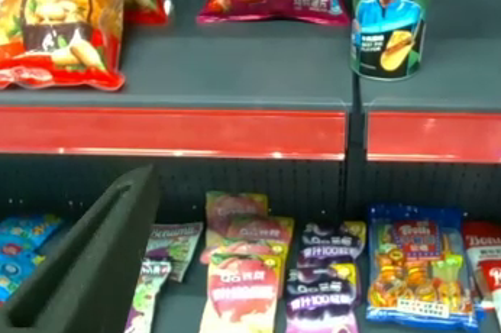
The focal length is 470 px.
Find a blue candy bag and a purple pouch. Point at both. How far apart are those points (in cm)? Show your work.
Blue candy bag: pixel (422, 270), depth ~ 74.1 cm
Purple pouch: pixel (322, 304), depth ~ 71.6 cm
Offset in the image plane ~ 16.5 cm
Depth offset = 74.1 - 71.6 = 2.5 cm
Straight-line distance = sqrt(offset in the image plane**2 + depth offset**2) = sqrt(16.5**2 + 2.5**2) = 16.7 cm
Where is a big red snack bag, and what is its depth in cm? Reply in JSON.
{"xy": [29, 9], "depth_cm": 41.4}
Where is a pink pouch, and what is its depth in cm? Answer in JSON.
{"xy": [238, 304], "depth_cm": 70.6}
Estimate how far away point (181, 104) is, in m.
0.397
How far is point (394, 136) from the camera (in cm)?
39.4
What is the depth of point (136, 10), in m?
0.531
